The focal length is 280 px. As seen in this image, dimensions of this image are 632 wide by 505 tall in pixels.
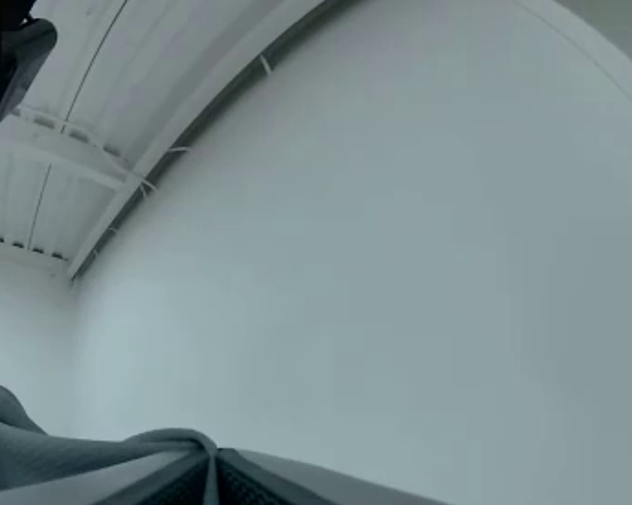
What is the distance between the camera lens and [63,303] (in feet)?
6.918

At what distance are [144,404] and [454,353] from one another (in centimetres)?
115.3

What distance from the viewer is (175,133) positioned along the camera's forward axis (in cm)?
130.7

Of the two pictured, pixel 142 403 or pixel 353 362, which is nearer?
pixel 353 362

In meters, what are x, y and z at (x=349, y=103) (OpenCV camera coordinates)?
(0.115, -0.437, 0.842)

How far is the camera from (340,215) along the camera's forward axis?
0.722m

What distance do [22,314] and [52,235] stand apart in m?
0.910

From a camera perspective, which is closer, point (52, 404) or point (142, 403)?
point (142, 403)

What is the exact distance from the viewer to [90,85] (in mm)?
1095

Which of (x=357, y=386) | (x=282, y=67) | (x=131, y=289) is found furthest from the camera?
(x=131, y=289)

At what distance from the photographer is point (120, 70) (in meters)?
1.104

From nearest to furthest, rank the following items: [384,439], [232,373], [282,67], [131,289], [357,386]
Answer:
[384,439], [357,386], [232,373], [282,67], [131,289]

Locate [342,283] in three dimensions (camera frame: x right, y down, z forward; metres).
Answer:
(0.061, 0.069, 0.651)

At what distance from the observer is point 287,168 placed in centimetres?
90.2

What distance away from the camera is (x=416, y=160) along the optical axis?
2.168ft

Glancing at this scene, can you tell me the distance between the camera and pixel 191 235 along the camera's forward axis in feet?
3.645

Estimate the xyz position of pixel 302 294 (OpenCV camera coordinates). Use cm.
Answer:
(-3.2, 10.4, 69.9)

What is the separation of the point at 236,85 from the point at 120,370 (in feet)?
5.330

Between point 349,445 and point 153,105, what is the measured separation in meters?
1.737

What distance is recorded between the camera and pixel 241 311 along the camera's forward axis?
794mm

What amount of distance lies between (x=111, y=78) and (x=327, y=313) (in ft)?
5.053

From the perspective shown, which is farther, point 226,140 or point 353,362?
point 226,140

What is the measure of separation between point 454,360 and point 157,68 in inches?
64.33
